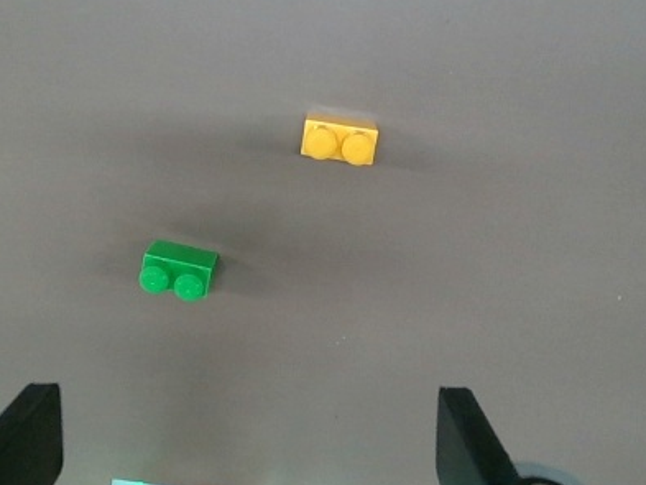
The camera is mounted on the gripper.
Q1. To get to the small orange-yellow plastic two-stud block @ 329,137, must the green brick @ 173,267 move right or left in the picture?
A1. right

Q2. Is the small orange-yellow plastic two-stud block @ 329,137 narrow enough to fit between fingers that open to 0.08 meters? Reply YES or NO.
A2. YES

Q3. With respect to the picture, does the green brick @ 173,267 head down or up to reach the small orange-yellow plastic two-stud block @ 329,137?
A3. up

